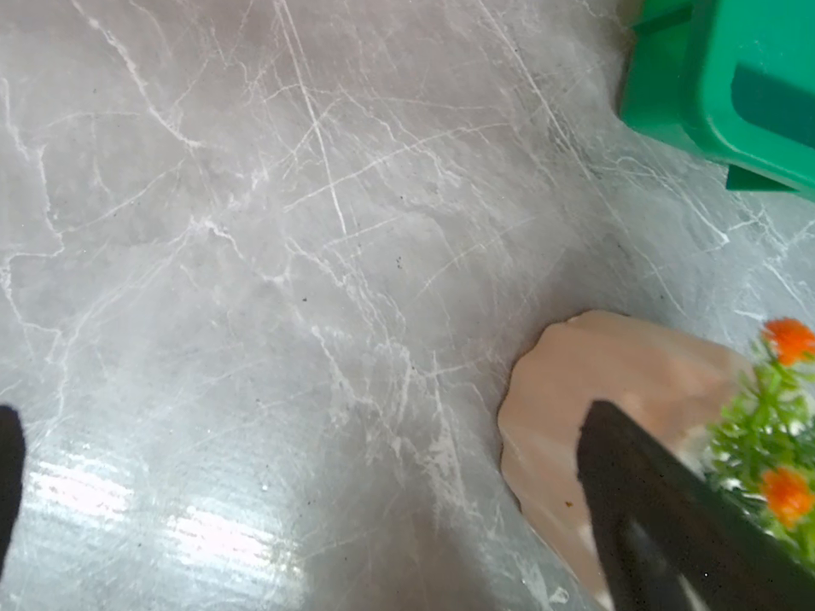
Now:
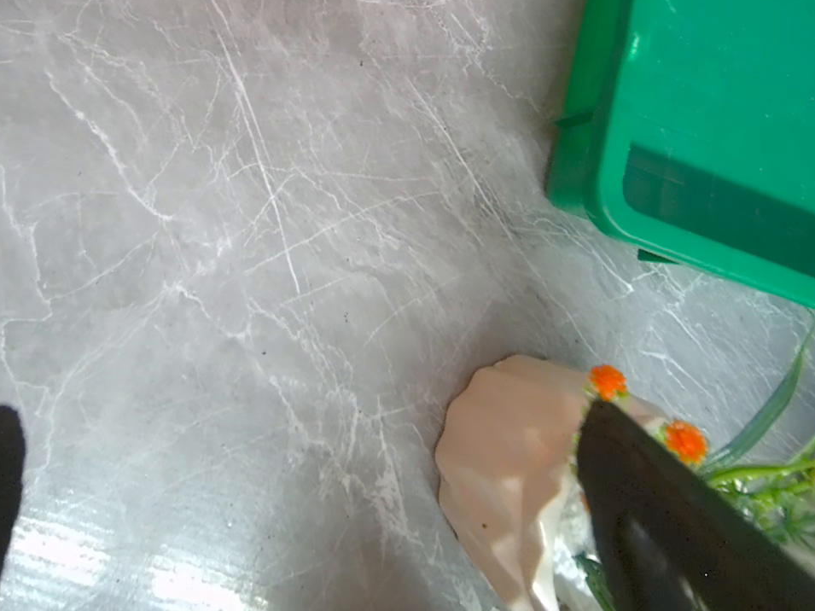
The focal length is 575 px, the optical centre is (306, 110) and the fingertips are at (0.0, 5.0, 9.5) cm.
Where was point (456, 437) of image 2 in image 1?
[523, 400]
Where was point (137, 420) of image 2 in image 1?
[161, 370]
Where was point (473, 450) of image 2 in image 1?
[545, 415]
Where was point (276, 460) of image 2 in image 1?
[318, 419]
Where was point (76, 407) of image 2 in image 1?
[92, 354]
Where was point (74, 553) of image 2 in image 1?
[91, 513]
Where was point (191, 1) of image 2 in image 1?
out of view
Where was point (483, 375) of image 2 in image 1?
[555, 331]
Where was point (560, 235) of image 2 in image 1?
[646, 176]
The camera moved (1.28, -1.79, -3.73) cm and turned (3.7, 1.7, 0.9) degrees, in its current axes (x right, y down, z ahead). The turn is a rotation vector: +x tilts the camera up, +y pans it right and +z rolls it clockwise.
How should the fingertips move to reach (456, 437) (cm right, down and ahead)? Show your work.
In image 1: (523, 400)
Lens distortion: small
Corrected for the turn = (523, 400) rotated by (-3.7, -1.7, -0.9) degrees = (516, 441)
Disparity in x = 516 − 456 = 60 px
Pixels from centre = 516 − 306 = 210 px
Depth = (focal length × move right − pixels from centre × move ahead) ÷ disparity = (575 × 1.28 − 210 × (-3.73)) ÷ 60 = (736 − (-783.3)) ÷ 60 = 1519.3 ÷ 60 = 25.3 cm
Right of the camera ≈ 6.6 cm
Down from the camera ≈ 13.5 cm
Offset = (right, down, depth) − fingertips = (6.6, 13.5, 25.3) − (0.0, 5.0, 9.5) = (6.6, 8.5, 15.8) cm
Between the fingers? no
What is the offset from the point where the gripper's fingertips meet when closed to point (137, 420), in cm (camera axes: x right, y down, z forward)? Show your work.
In image 1: (161, 370)
Lens distortion: small
Corrected for the turn = (161, 370) rotated by (-3.7, -1.7, -0.9) degrees = (142, 421)
Disparity in x = 142 − 137 = 5 px, too small to triangulate
Depth ≈ 24.2 cm
Right of the camera ≈ -7.1 cm
Down from the camera ≈ 12.2 cm
Offset = (right, down, depth) − fingertips = (-7.1, 12.2, 24.2) − (0.0, 5.0, 9.5) = (-7.1, 7.2, 14.7) cm
Between the fingers? no
